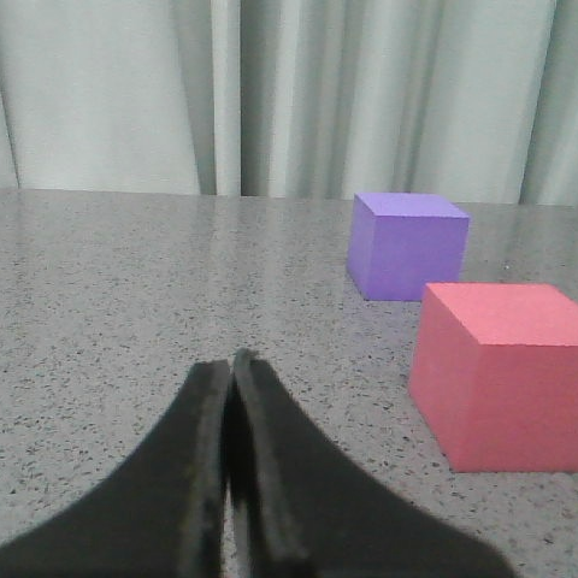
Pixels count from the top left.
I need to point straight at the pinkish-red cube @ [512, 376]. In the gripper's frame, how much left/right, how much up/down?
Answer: 110mm to the right and 48mm down
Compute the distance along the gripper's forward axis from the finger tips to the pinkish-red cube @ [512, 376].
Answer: approx. 99mm
